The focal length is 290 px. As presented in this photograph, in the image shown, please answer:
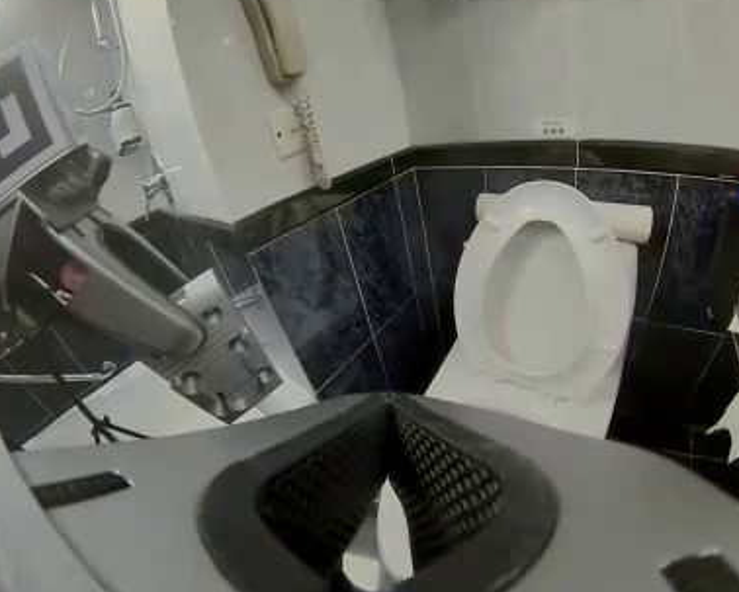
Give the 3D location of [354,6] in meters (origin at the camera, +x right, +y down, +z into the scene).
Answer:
(-0.049, -0.685, 0.501)

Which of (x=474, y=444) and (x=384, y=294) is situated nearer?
(x=474, y=444)

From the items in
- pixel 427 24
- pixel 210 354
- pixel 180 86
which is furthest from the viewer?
pixel 427 24

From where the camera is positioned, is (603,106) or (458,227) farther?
(458,227)

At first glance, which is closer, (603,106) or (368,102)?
(603,106)

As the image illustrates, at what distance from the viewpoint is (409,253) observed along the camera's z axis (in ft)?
3.013

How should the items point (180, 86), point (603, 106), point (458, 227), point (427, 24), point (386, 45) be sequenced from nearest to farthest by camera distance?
1. point (180, 86)
2. point (603, 106)
3. point (427, 24)
4. point (386, 45)
5. point (458, 227)

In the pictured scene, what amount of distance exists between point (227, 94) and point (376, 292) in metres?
0.604

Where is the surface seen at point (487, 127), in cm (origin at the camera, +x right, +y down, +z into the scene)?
(29.4, -41.2, 61.7)

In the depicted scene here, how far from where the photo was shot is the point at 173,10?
0.280m

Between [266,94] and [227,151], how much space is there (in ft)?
0.440

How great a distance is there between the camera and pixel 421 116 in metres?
0.712

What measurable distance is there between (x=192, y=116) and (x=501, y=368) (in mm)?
769

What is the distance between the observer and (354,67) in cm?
56.3

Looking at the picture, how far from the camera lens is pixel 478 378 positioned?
712 mm

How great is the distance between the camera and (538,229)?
1.617 ft

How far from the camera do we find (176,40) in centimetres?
30.8

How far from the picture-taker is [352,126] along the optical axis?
2.020ft

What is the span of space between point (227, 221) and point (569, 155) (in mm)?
739

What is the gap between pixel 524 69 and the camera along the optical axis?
1.562 ft

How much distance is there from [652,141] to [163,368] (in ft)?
2.707

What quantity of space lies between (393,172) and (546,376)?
0.627 m

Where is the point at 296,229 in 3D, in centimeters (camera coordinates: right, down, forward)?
(-15.2, -13.3, 58.7)
